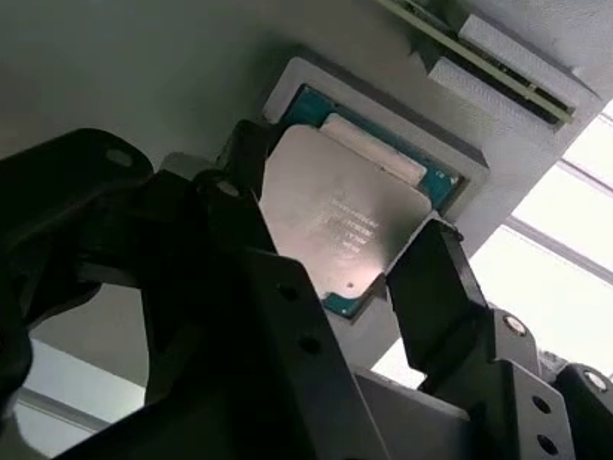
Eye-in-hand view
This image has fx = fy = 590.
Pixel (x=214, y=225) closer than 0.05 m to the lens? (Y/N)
N
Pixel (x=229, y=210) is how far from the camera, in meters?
approx. 0.104 m
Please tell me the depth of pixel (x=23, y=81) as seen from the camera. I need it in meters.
approx. 0.154 m
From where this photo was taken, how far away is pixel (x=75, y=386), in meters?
approx. 0.221 m
